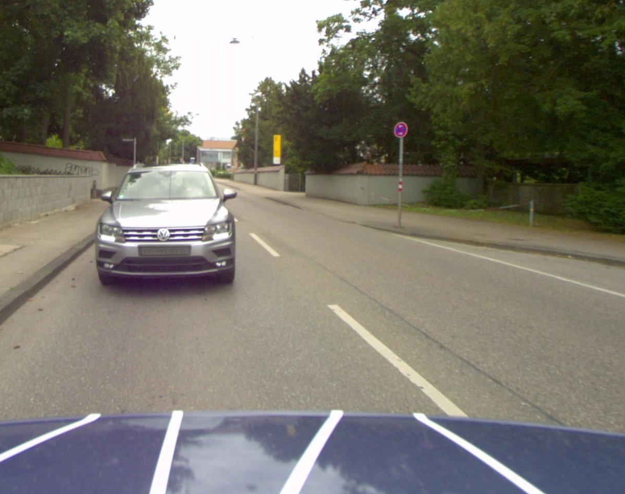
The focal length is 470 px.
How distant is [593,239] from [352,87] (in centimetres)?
1186

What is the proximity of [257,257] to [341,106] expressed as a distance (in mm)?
18068

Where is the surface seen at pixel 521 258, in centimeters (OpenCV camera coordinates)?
(405, 12, 1162)

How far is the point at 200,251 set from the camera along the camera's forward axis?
5730 millimetres

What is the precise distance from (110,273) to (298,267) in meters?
3.51

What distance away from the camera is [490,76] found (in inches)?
583

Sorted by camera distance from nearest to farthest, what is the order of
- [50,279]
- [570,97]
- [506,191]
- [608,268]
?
[50,279]
[608,268]
[570,97]
[506,191]

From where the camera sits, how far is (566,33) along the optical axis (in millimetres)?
13184

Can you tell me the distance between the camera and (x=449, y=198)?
23.3 m

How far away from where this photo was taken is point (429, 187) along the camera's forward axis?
78.9ft

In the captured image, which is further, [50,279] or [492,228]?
[492,228]

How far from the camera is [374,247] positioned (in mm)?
11103

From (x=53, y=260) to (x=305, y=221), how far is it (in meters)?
9.78

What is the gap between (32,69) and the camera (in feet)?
48.3

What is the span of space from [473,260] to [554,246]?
10.5 ft

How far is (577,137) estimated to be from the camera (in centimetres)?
1572

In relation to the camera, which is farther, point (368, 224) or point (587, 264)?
point (368, 224)

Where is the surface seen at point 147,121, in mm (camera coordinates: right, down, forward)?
(-8611, -6438, 22798)

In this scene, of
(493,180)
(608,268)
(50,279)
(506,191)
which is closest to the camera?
(50,279)

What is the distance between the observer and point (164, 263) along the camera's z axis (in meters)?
5.13

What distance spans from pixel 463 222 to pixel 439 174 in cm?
735

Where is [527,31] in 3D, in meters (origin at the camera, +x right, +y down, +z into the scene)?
(5.86, -6.24, 15.06)

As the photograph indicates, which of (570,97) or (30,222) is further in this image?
(570,97)
